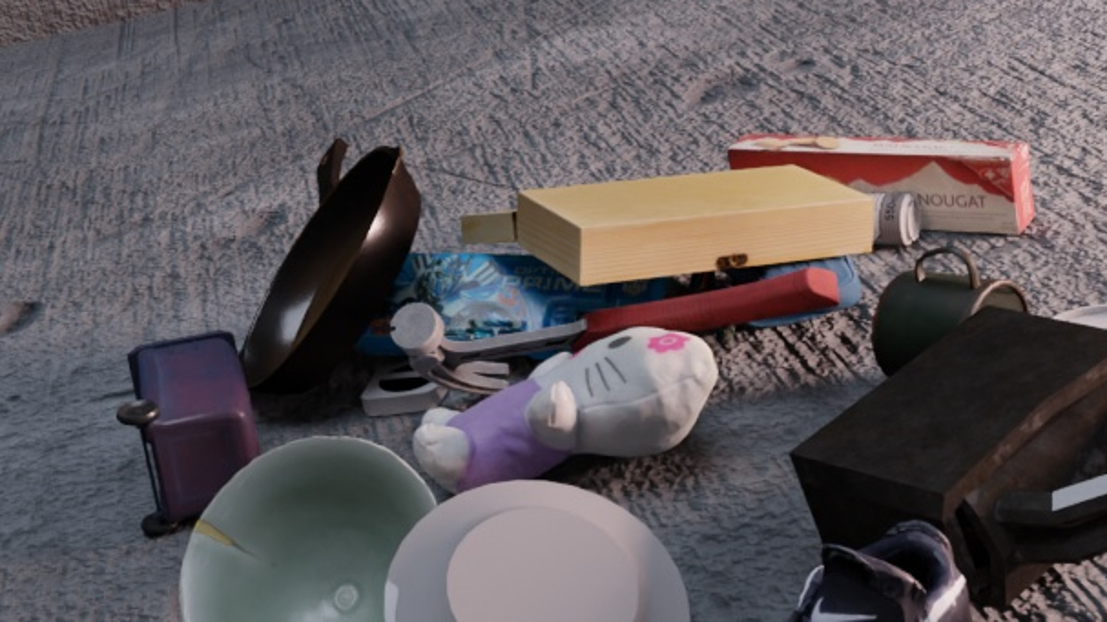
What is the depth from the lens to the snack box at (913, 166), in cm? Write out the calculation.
Edges: (727, 164), (1029, 174)
Physical span parallel to the image plane ≈ 26.6 cm
Apparent span = sqrt((1029 - 727)^2 + (174 - 164)^2) = 302 px
Focal length ≈ 1670 px
Depth = focal length * physical span / apparent span = 1670 * 26.6 / 302 = 147.1 cm
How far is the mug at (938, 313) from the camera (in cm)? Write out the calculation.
Edges: (874, 356), (1021, 289)
Physical span parallel to the image plane ≈ 11.2 cm
Apparent span = sqrt((1021 - 874)^2 + (356 - 289)^2) = 162 px
Depth = focal length * physical span / apparent span = 1670 * 11.2 / 162 = 115.5 cm
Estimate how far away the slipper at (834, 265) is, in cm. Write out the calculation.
Edges: (751, 323), (858, 305)
Physical span parallel to the image plane ≈ 8.6 cm
Apparent span = sqrt((858 - 751)^2 + (323 - 305)^2) = 109 px
Depth = focal length * physical span / apparent span = 1670 * 8.6 / 109 = 131.8 cm
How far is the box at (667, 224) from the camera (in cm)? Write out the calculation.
Edges: (461, 240), (873, 198)
Physical span parallel to the image plane ≈ 33.0 cm
Apparent span = sqrt((873 - 461)^2 + (240 - 198)^2) = 414 px
Depth = focal length * physical span / apparent span = 1670 * 33.0 / 414 = 133.1 cm
